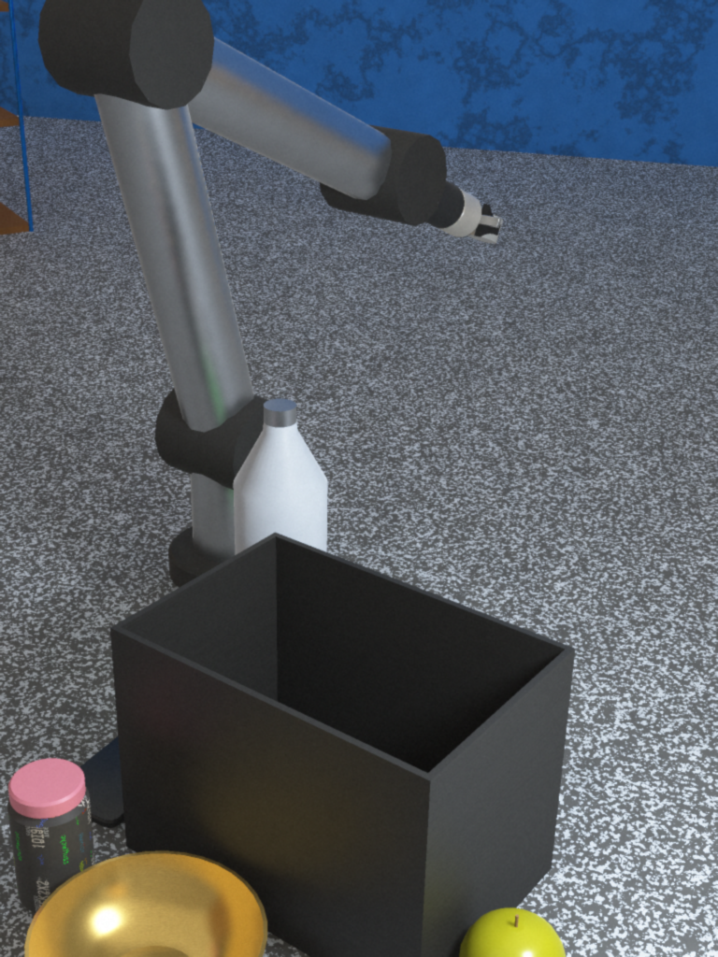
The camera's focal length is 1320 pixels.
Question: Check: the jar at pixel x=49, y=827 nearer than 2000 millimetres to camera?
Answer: yes

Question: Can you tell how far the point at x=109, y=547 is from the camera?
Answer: 1587 millimetres

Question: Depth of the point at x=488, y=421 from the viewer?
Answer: 1950 millimetres

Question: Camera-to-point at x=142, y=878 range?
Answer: 1038 millimetres

